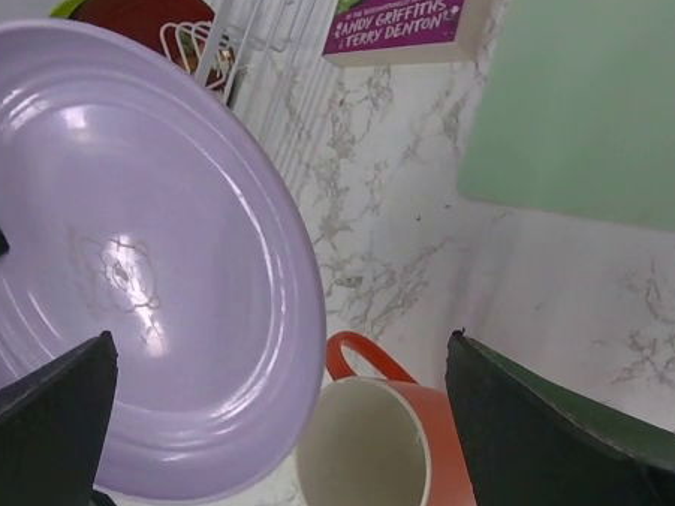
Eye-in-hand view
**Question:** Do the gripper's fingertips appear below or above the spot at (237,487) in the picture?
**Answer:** above

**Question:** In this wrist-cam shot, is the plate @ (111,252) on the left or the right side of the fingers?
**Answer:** left

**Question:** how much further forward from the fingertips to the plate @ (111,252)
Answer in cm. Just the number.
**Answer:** 8.0

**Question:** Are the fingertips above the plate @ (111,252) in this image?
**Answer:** no

